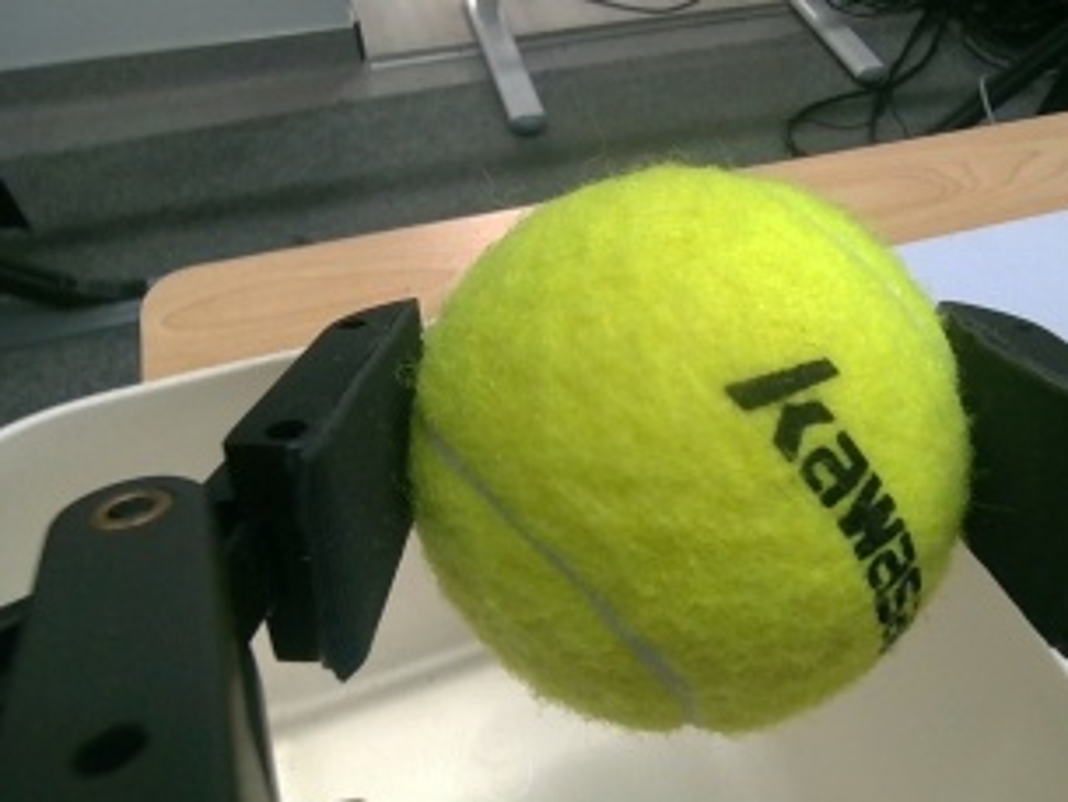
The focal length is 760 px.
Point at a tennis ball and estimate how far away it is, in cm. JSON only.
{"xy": [691, 425], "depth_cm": 5.9}
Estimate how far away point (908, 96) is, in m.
1.695
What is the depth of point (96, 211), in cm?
129.0
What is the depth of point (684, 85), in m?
1.647
